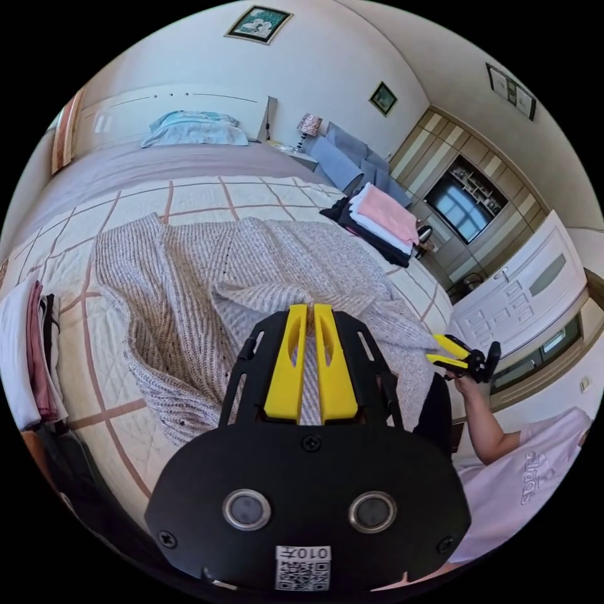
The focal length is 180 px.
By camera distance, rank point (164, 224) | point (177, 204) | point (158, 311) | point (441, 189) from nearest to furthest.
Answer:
point (158, 311), point (164, 224), point (177, 204), point (441, 189)

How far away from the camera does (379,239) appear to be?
2.166ft

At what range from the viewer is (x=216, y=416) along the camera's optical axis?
0.157 metres

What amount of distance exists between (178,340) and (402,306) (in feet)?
1.715

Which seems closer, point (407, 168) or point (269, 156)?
point (269, 156)

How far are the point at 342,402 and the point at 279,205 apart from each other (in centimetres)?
66.7

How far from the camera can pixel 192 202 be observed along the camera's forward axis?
40.6 centimetres

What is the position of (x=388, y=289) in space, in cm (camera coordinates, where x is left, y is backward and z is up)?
(-26.3, -51.4, 5.8)

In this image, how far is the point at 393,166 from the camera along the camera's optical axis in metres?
2.920

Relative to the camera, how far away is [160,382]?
5.06 inches

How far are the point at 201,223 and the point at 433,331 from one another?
801 millimetres

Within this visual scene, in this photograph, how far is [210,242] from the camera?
0.334m

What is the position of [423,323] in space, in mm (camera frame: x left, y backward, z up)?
(-416, -535, -54)

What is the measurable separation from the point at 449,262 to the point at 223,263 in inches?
166.55

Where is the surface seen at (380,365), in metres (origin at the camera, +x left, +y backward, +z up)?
(-0.036, -0.078, -0.028)

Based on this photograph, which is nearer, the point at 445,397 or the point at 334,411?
the point at 334,411

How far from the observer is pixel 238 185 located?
1.855 ft

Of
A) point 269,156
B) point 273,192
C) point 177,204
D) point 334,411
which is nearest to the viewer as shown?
point 334,411

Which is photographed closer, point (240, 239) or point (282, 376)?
point (282, 376)

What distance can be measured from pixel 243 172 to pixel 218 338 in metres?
0.839

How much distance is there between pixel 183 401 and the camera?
142 millimetres

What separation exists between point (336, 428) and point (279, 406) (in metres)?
0.024

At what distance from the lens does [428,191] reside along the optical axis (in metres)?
2.689
